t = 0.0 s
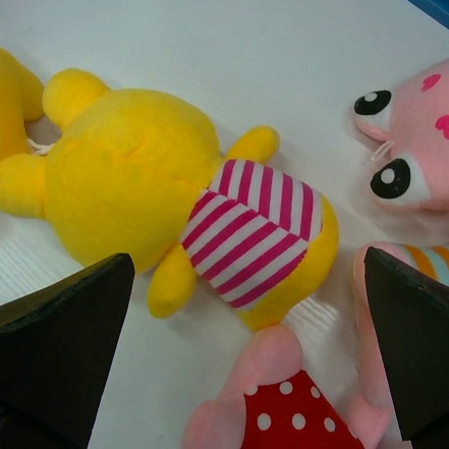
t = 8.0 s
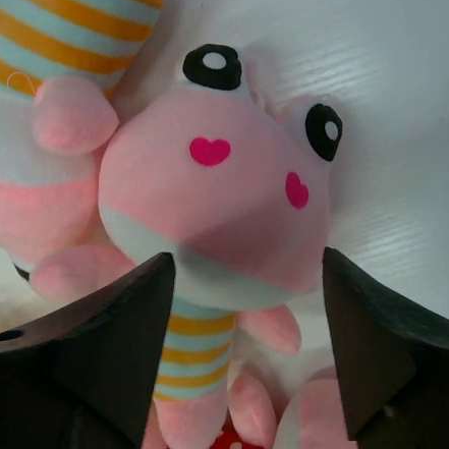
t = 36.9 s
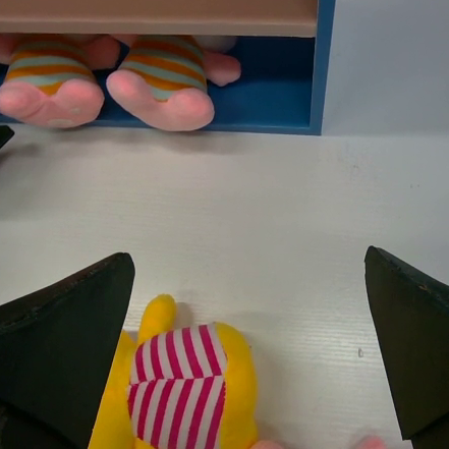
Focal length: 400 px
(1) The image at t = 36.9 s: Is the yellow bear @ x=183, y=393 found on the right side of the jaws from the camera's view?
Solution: no
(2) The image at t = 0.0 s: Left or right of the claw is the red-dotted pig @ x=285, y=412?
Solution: right
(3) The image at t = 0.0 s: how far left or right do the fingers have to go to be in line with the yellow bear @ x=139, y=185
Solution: 60mm to the left
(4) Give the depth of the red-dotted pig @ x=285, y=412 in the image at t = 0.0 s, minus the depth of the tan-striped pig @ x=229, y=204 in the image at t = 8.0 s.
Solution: 61mm
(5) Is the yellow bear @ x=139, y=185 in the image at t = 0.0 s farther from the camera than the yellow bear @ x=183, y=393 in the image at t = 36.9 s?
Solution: no
